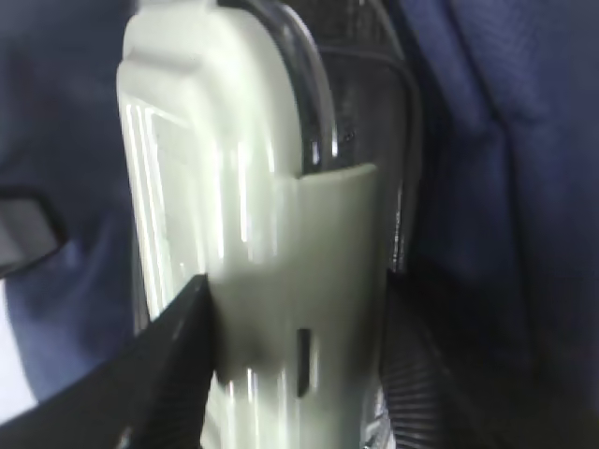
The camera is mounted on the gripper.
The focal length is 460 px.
What's the z-distance of the box at (x=253, y=216) from the camera (metres)?
Answer:
Approximately 0.090 m.
Between pixel (x=485, y=385) and pixel (x=416, y=311), which is nearer the lens?
Answer:
Pixel (x=485, y=385).
Checking: how far is pixel (x=194, y=391) from my camera right now (metres)?
Answer:
Approximately 0.095 m.
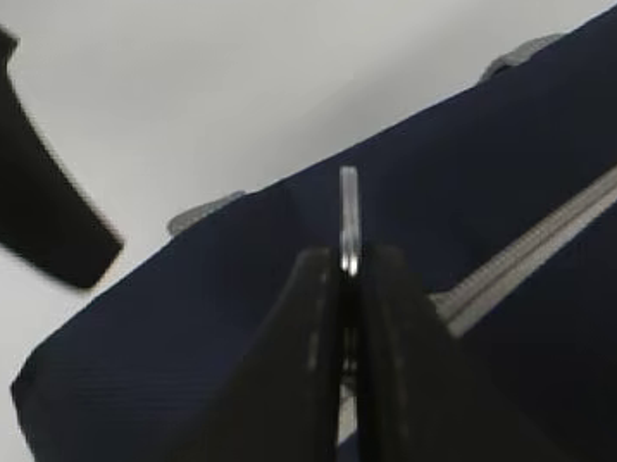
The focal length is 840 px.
What's the z-distance of pixel (x=23, y=88) from the camera (metres)?
Answer:
Approximately 0.532 m.
Between pixel (x=249, y=90) and pixel (x=283, y=395), which is nearer the lens?
Answer:
Pixel (x=283, y=395).
Checking: how far is pixel (x=400, y=452) from my camera right now (metres)?
Answer:
Approximately 0.074 m.
